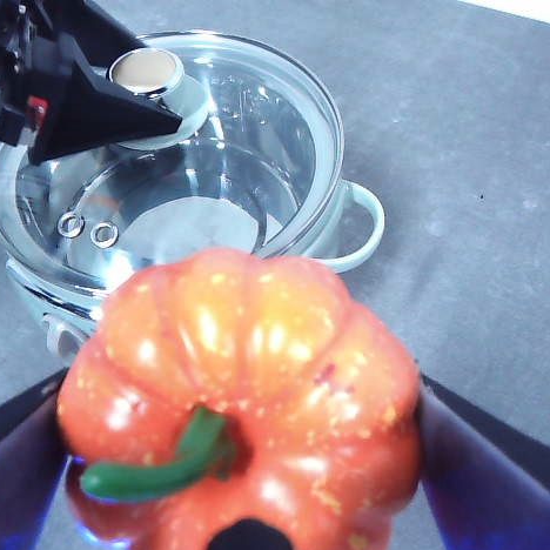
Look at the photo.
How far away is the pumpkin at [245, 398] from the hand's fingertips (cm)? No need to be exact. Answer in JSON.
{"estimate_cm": 4}
